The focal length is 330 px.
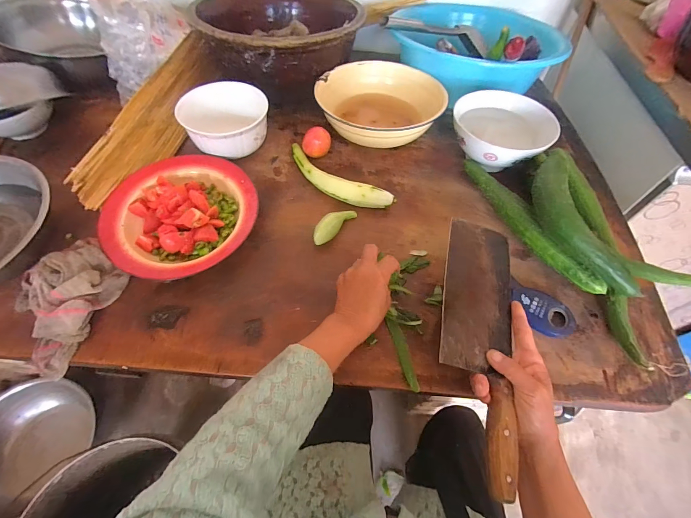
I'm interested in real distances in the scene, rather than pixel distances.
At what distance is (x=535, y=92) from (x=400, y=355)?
31.58 inches

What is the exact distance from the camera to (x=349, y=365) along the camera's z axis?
1.391 ft

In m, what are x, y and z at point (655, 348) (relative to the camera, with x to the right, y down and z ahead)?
(0.426, 0.123, 0.447)

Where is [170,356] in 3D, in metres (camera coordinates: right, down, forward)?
(-0.232, 0.130, 0.432)

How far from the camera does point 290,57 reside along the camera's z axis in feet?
2.007

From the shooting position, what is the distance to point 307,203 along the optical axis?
21.98 inches

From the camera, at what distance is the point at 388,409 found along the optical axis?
966 mm

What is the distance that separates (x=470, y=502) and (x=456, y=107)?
0.624 meters

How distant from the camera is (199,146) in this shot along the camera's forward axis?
0.551 metres

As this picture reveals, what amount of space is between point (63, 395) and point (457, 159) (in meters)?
1.178

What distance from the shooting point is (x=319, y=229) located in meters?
0.508

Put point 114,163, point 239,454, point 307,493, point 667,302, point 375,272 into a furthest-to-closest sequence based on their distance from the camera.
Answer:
point 667,302 > point 114,163 > point 307,493 > point 375,272 > point 239,454

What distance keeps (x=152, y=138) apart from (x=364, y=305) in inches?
19.10

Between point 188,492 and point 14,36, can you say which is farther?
point 14,36

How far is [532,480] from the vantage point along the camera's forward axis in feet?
1.106

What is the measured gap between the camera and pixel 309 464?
0.475 m

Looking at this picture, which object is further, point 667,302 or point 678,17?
point 667,302

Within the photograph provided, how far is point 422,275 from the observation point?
0.503 metres

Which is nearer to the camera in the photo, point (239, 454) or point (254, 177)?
point (239, 454)

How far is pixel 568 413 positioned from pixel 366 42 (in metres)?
1.115

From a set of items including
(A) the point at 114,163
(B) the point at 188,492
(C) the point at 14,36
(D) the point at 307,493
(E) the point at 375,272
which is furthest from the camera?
(C) the point at 14,36

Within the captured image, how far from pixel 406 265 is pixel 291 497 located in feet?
1.205

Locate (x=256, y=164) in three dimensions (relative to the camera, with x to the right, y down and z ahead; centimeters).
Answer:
(-16.3, -17.3, 59.7)
